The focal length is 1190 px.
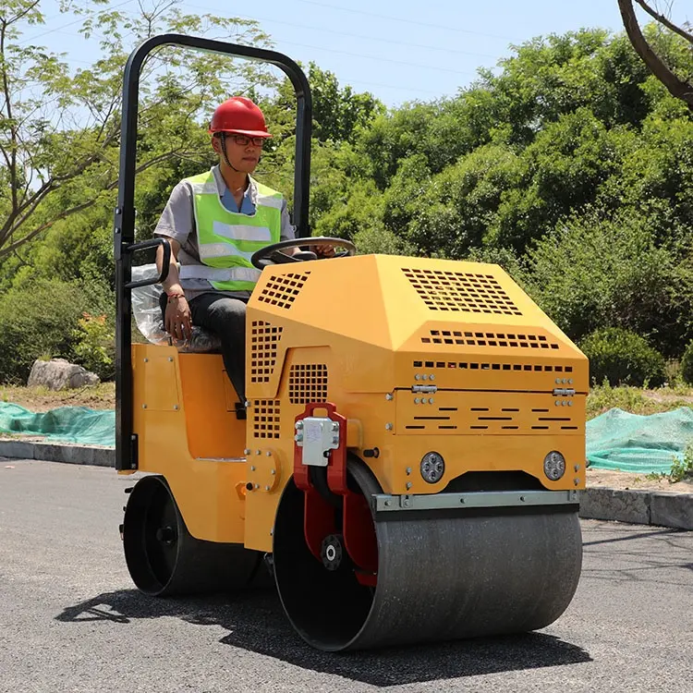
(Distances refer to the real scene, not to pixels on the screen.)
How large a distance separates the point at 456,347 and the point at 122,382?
82.6 inches

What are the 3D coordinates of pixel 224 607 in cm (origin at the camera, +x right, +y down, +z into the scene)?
(-55, 118, 536)

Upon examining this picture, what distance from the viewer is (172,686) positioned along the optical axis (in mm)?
3939

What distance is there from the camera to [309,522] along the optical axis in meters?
4.55

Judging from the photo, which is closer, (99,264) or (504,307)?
(504,307)

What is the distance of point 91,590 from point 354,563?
180 centimetres

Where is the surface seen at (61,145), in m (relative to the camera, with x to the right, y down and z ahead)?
(-4.48, -3.16, 18.62)

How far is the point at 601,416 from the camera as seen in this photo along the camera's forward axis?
12.2 metres

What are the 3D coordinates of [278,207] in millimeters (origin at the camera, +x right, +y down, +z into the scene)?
(-340, -697, 5941)

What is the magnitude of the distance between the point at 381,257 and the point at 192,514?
5.13 ft

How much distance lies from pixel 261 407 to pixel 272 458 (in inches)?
9.7

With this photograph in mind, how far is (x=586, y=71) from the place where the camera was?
31.1 metres

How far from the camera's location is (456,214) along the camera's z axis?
100 feet

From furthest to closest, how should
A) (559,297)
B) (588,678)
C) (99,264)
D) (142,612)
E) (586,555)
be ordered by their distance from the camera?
(99,264) → (559,297) → (586,555) → (142,612) → (588,678)

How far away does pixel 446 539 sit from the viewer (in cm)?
415

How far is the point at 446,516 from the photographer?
13.8ft

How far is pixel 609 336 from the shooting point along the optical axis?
62.4ft

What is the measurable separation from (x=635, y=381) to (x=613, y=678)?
14.4 meters

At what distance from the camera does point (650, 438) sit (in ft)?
35.5

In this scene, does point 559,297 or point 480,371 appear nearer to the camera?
point 480,371

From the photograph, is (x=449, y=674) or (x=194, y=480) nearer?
(x=449, y=674)

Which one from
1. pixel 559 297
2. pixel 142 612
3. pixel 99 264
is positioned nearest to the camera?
pixel 142 612

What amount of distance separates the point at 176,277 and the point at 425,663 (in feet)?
7.09
